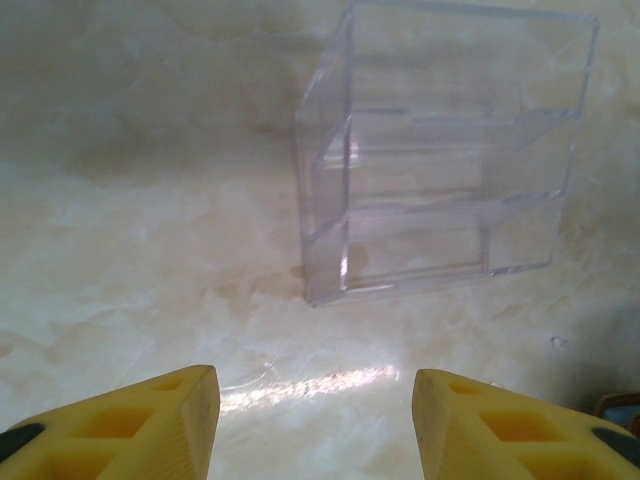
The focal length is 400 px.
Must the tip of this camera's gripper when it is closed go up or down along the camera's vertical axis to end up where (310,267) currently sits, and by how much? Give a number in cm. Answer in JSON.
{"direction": "up", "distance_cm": 2.2}

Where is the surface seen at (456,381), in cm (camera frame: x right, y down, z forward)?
(3.0, 2.9, 8.2)

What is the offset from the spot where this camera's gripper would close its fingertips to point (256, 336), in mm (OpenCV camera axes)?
(-28, 11, 96)

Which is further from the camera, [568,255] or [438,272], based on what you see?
[568,255]

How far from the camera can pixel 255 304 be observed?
0.188 meters

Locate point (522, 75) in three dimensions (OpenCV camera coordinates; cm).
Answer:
(11.5, -9.2, 21.4)

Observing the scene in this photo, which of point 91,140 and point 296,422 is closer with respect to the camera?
point 91,140

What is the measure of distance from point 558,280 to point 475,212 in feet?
0.254

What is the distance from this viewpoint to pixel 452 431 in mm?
70

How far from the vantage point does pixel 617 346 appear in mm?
263

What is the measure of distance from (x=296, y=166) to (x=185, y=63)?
64 millimetres

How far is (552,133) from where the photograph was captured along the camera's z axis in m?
0.225

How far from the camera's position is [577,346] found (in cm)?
25.3

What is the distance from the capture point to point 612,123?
0.778ft

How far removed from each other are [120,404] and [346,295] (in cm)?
13.9

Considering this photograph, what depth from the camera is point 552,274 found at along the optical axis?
0.239m

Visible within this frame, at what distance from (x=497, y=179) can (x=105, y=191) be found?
7.79 inches

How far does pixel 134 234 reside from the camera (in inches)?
6.64

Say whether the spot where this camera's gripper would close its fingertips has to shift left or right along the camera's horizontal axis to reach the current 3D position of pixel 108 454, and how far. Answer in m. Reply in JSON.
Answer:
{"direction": "left", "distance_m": 0.031}

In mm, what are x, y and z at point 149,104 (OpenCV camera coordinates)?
(-69, -58, 164)

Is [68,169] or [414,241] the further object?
[414,241]

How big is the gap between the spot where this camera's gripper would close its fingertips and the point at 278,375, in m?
0.108

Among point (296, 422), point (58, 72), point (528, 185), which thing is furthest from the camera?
point (528, 185)

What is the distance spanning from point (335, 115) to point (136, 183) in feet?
0.312

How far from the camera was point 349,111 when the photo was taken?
7.45 inches

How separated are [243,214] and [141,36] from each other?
0.084 metres

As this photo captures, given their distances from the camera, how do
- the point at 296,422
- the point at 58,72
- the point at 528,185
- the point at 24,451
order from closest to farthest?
the point at 24,451, the point at 58,72, the point at 296,422, the point at 528,185
